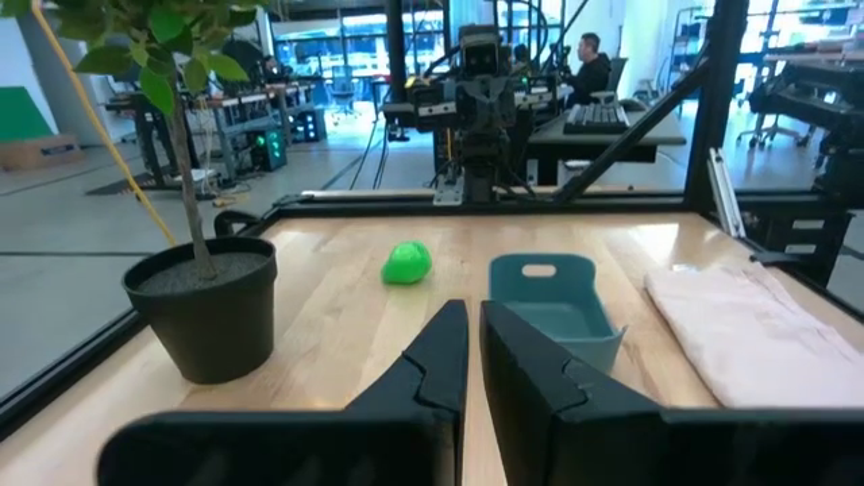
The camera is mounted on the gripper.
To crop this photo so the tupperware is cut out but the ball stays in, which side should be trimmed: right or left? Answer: right
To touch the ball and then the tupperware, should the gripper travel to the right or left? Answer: right
